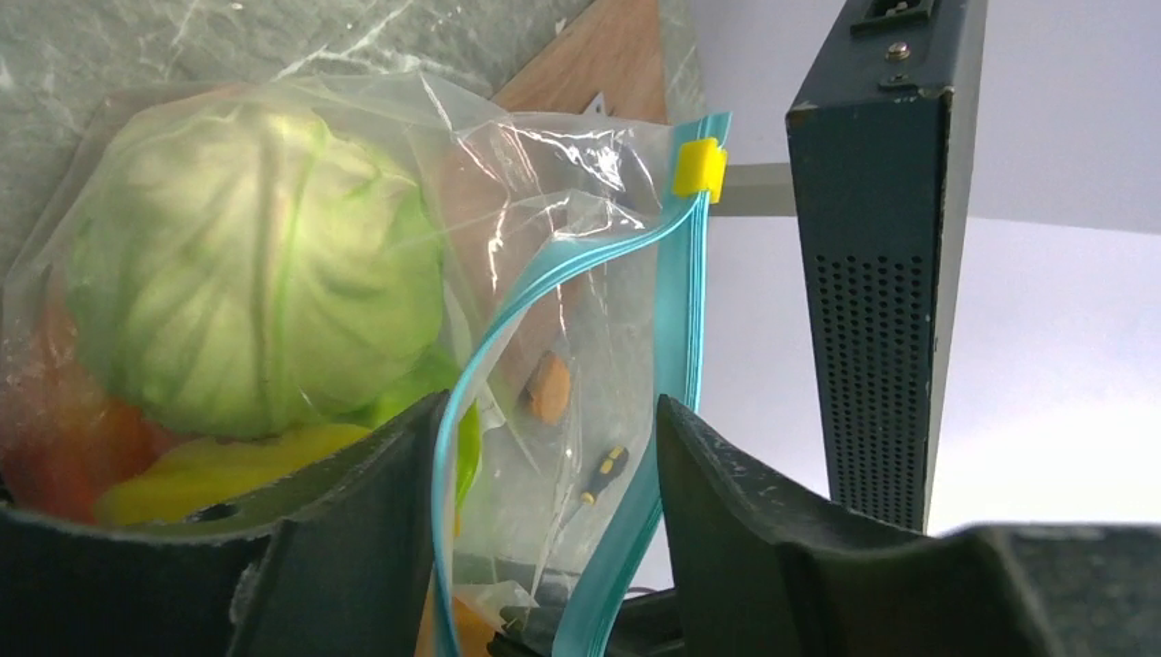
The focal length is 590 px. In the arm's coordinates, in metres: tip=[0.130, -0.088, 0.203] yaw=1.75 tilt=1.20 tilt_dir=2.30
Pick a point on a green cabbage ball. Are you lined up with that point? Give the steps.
Green cabbage ball: pixel (255, 290)
Going straight down, the gripper lands at: (258, 332)
Gap right in the picture ≈ 0.003 m
Gap up in the picture ≈ 0.014 m
Picture right, in the arm's axes = (cos(yaw), sin(yaw)) = (cos(1.75), sin(1.75)) = (-0.178, 0.984)
Picture up, in the arm's axes = (-sin(yaw), cos(yaw)) = (-0.984, -0.178)
Move = gap right × picture right + gap up × picture up = 0.003 × (-0.178, 0.984) + 0.014 × (-0.984, -0.178) = (-0.014, 0.000) m
Target = tip + move = (0.130, -0.088) + (-0.014, 0.000) = (0.116, -0.088) m
Length of the move = √((-0.014)² + 0.000²) = 0.014 m
Lined up (within 0.02 m)? 0.014 < 0.02, so yes
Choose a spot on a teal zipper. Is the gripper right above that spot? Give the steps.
Teal zipper: pixel (578, 628)
Going straight down, the gripper lands at: (258, 332)
Gap right in the picture ≈ -0.018 m (measured in the arm's xy plane; from this camera angle, the point appears right of the landing spot)
Gap up in the picture ≈ -0.051 m
Picture right, in the arm's axes = (cos(yaw), sin(yaw)) = (cos(1.75), sin(1.75)) = (-0.178, 0.984)
Picture up, in the arm's axes = (-sin(yaw), cos(yaw)) = (-0.984, -0.178)
Move = gap right × picture right + gap up × picture up = -0.018 × (-0.178, 0.984) + (-0.051) × (-0.984, -0.178) = (0.053, -0.009) m
Target = tip + move = (0.130, -0.088) + (0.053, -0.009) = (0.183, -0.097) m
Length of the move = √(0.053² + (-0.009)²) = 0.054 m
Lined up (within 0.02 m)? 0.054 ≥ 0.02, so no
